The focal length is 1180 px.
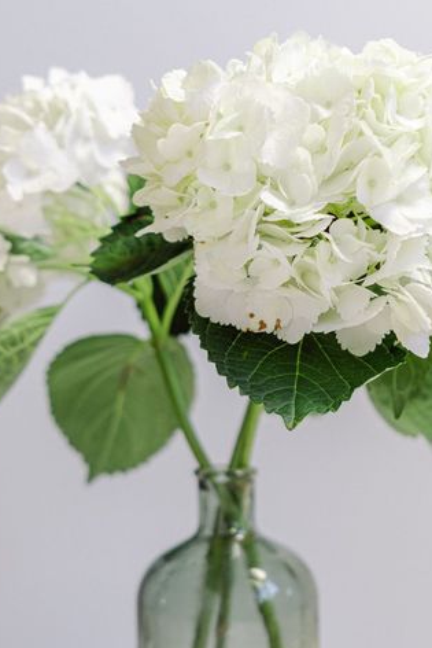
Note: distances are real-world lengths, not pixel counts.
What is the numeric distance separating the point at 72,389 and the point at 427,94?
0.38m

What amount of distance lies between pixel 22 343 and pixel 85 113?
0.16 metres

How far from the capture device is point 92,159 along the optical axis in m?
0.82

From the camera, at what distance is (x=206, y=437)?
123cm

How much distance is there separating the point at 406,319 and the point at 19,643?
2.40 feet

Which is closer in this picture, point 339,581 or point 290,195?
point 290,195

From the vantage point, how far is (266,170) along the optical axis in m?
0.62

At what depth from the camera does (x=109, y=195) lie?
0.87 metres

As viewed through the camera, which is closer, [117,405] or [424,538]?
[117,405]

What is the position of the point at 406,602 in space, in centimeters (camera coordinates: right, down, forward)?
(20, 29, 124)

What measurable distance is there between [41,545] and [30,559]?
18 millimetres

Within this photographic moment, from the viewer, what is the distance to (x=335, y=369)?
2.09 ft

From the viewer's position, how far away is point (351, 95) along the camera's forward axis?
24.7 inches

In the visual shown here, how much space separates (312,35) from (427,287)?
0.68 m

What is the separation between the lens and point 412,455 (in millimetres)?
1246

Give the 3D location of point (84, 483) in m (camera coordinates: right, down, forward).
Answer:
(-0.14, 0.16, 1.21)

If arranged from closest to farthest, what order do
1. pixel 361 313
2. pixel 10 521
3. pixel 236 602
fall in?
pixel 361 313 → pixel 236 602 → pixel 10 521

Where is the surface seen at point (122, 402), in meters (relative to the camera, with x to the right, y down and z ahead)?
(-0.07, 0.06, 0.91)

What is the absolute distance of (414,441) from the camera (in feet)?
4.07

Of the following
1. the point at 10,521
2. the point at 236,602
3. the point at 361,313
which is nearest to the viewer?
the point at 361,313

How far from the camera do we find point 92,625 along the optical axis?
121 centimetres

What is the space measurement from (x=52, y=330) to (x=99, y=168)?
1.36 feet

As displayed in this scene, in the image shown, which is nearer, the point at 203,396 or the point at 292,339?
the point at 292,339
